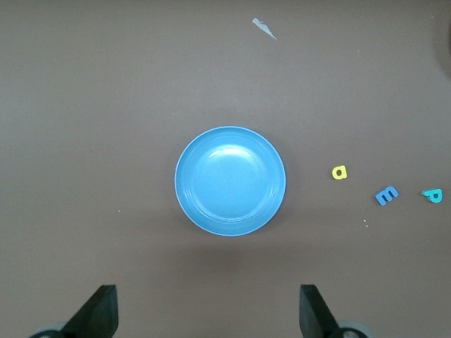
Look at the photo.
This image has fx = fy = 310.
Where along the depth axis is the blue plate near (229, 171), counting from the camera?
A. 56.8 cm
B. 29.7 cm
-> A
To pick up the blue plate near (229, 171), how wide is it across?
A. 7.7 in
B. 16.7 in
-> A
